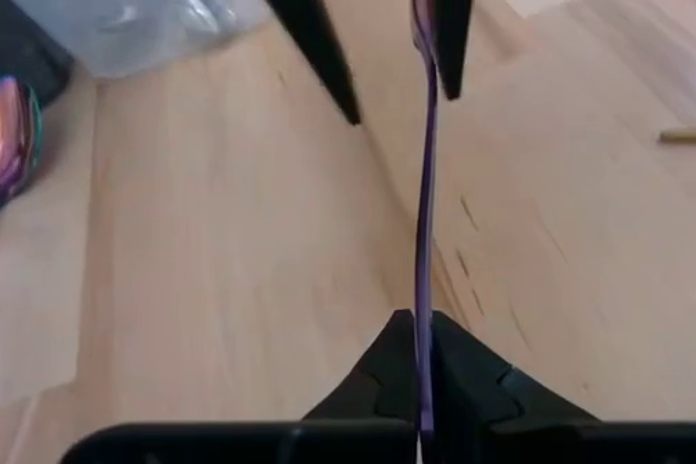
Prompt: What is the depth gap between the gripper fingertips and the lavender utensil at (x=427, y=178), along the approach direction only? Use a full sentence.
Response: Counting only the direction the gripper points, the lavender utensil at (x=427, y=178) is ahead of the jaw tips by 8.9 cm.

